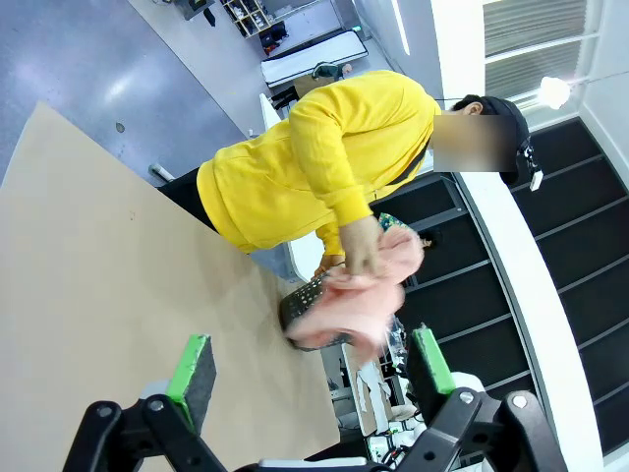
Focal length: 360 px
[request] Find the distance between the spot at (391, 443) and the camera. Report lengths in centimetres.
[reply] It's roughly 186.0 cm from the lens.
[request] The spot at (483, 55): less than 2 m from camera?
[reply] No
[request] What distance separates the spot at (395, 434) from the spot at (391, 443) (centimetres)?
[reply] I'd say 7.7 cm.
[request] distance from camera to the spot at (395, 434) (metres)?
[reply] Approximately 1.921 m.
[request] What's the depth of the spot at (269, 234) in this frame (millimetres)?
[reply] It's 969 mm away.
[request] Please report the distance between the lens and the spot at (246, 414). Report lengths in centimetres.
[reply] Roughly 69.5 cm from the viewpoint.
